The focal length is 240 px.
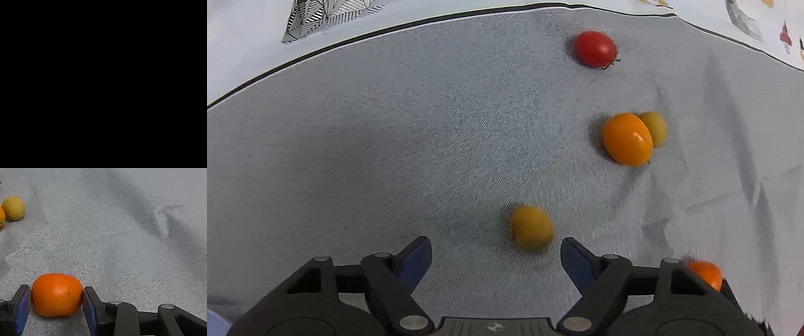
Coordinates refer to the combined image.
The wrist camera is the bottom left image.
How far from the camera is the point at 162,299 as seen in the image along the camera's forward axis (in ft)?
0.581

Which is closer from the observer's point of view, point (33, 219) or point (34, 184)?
point (33, 219)

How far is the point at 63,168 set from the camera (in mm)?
313

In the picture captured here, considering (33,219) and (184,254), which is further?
(33,219)

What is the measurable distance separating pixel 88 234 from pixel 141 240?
0.051 metres

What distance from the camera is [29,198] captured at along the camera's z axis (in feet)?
0.885

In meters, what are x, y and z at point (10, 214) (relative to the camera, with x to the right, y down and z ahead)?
(-0.098, -0.040, 0.237)

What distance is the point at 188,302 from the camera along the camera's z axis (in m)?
0.175

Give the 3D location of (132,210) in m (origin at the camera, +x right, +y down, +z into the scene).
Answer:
(0.032, -0.044, 0.256)

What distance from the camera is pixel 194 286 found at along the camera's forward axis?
18.6cm

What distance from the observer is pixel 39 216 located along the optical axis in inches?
9.69

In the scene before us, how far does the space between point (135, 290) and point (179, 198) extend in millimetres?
146

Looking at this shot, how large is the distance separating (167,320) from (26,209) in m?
0.214

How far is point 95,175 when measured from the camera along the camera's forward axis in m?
0.302

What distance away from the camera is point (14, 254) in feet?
0.672

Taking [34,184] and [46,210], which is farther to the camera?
[34,184]

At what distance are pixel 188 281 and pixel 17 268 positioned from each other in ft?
0.471
